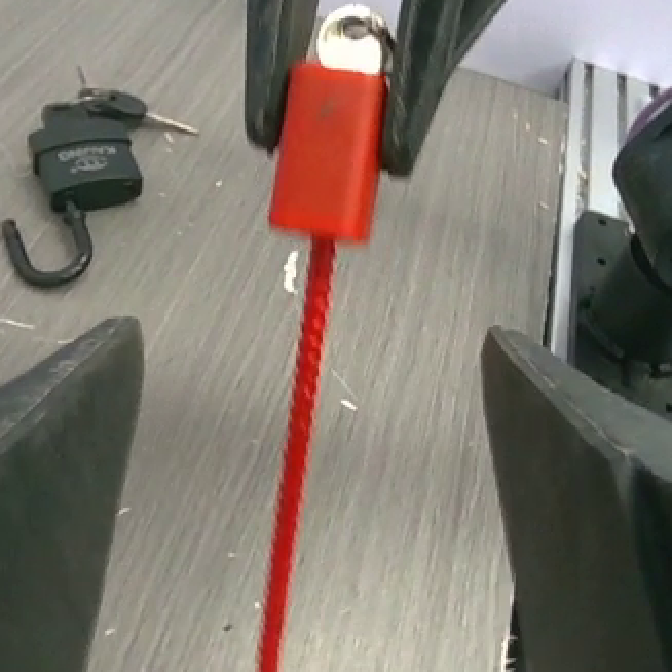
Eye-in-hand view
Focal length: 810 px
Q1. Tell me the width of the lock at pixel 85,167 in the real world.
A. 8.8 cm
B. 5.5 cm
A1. B. 5.5 cm

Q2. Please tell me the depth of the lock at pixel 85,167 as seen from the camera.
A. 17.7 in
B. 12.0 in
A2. A. 17.7 in

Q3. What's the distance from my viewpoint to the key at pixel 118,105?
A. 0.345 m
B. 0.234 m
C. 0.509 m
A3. C. 0.509 m

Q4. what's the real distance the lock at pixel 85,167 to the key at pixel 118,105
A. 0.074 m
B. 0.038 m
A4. A. 0.074 m

